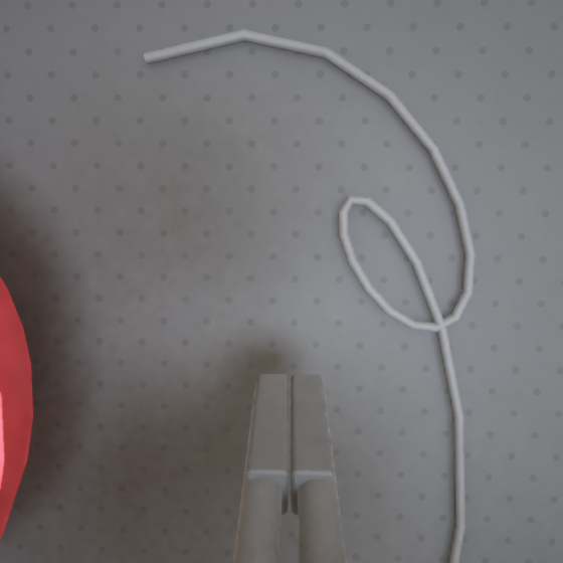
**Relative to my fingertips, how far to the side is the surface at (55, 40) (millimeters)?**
Just about 77 millimeters left.

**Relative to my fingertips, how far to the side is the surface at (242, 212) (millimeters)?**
Just about 16 millimeters left.

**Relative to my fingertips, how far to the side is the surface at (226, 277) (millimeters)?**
Just about 21 millimeters left.

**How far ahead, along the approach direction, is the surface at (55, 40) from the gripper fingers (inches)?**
It's 3 inches.

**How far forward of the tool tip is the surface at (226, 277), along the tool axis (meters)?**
Looks like 0.04 meters.

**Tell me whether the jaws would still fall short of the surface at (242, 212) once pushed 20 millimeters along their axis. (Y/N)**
Y

